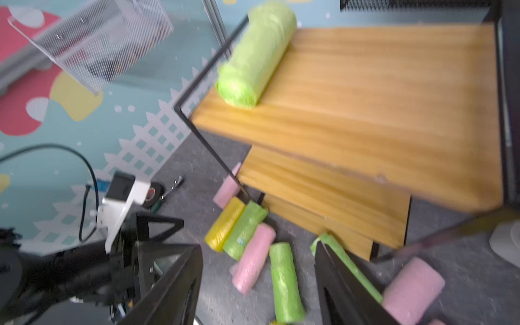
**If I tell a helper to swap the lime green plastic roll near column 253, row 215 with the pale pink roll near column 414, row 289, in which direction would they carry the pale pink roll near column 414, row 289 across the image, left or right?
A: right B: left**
B

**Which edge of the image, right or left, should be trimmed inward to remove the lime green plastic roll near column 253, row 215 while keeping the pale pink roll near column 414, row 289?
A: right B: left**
B

